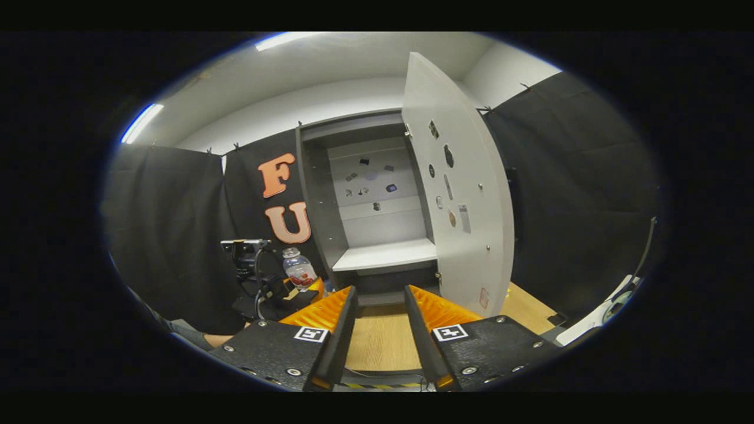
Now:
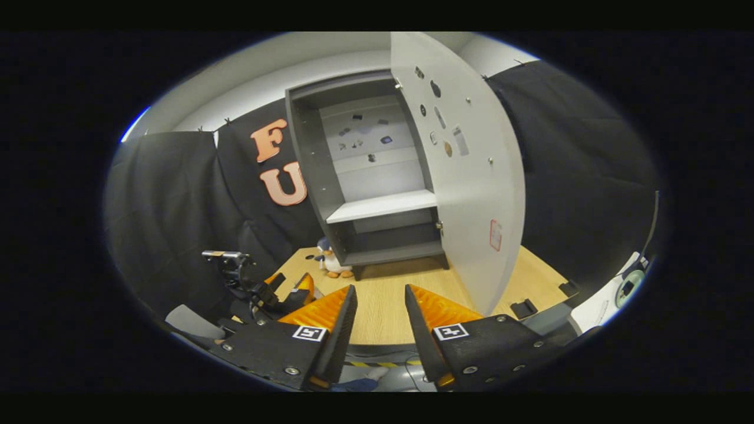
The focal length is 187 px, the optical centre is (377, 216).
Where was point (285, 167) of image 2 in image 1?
[291, 206]
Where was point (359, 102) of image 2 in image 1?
[366, 144]
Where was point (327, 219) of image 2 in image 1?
[333, 267]
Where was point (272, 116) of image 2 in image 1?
[281, 149]
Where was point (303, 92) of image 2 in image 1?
[313, 133]
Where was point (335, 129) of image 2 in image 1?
[342, 173]
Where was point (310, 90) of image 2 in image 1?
[320, 131]
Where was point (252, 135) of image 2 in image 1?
[259, 167]
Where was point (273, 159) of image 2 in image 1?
[279, 196]
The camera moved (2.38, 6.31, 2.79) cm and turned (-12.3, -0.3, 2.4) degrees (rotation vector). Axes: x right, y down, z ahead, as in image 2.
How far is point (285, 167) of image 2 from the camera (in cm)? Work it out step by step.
Match in image 1: (291, 206)
Lens distortion: too large to triangulate
Estimated depth ~ 110.7 cm
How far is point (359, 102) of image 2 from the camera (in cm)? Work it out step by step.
Match in image 1: (366, 144)
Lens distortion: too large to triangulate
Estimated depth ~ 79.3 cm
